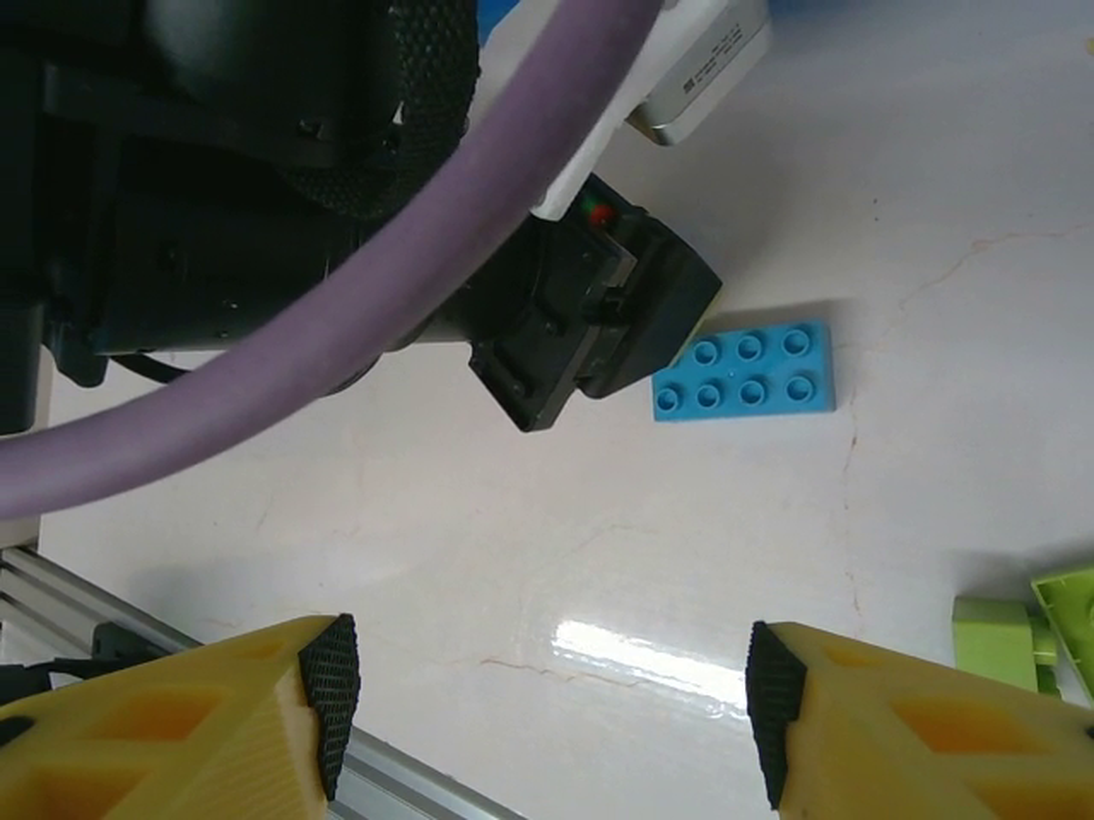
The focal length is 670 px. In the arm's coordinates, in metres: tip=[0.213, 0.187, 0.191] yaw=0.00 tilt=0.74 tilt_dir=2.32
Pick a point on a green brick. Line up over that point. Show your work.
Green brick: pixel (1026, 624)
Where the gripper would land: (813, 523)
Gap right in the image ≈ 0.063 m
Gap up in the image ≈ -0.022 m
Image right, in the arm's axes = (cos(yaw), sin(yaw)) = (cos(0.00), sin(0.00)) = (1.000, 0.000)
Image up, in the arm's axes = (-sin(yaw), cos(yaw)) = (0.000, 1.000)
Move = gap right × image right + gap up × image up = 0.063 × (1.000, 0.000) + (-0.022) × (0.000, 1.000) = (0.063, -0.022) m
Target = tip + move = (0.213, 0.187) + (0.063, -0.022) = (0.276, 0.165) m
Length of the move = √(0.063² + (-0.022)²) = 0.067 m
Lined up to begin with (within 0.02 m)? 0.067 ≥ 0.02, so no
